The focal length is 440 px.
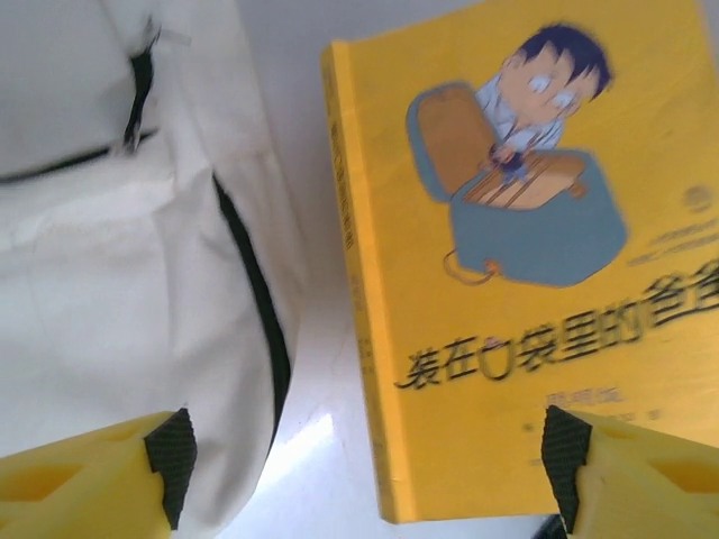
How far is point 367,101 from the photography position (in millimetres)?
198

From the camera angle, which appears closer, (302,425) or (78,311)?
(78,311)

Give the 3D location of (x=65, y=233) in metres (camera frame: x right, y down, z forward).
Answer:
(-0.123, -0.014, 0.183)

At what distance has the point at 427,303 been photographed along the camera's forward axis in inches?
6.99

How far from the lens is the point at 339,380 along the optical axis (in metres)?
0.293

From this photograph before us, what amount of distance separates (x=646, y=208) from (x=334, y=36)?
22.6cm

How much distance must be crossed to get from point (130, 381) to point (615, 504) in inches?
7.70

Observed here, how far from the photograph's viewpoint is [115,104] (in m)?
0.189

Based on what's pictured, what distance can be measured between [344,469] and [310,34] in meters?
0.287

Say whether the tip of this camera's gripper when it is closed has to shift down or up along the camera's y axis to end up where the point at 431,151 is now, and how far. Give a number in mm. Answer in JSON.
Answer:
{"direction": "up", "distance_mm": 84}

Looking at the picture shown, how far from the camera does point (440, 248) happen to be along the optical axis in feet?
0.587

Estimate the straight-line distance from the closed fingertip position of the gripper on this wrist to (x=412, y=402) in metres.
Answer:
0.085

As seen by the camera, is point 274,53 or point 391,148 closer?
point 391,148

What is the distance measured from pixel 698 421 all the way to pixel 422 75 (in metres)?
0.167

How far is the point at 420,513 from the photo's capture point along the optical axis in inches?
6.61

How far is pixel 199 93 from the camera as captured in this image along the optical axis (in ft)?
0.711

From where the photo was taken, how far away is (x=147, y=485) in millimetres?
77

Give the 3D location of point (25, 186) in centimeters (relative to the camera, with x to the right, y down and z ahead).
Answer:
(-13.5, -3.2, 17.6)

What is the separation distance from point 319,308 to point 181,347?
93 mm

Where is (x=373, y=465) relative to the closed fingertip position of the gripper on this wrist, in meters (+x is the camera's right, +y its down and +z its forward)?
(0.004, 0.046, 0.085)

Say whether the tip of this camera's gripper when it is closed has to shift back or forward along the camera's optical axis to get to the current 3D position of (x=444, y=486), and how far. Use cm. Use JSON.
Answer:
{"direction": "forward", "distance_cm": 7.3}

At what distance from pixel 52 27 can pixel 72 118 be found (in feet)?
0.112

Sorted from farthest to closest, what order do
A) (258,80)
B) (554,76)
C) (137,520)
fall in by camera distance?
(258,80)
(554,76)
(137,520)

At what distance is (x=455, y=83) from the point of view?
187 millimetres

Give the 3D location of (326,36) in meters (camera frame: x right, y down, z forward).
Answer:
(-0.023, -0.153, 0.291)

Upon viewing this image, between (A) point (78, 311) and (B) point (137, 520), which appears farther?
(A) point (78, 311)

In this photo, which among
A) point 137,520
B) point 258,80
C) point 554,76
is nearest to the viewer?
point 137,520
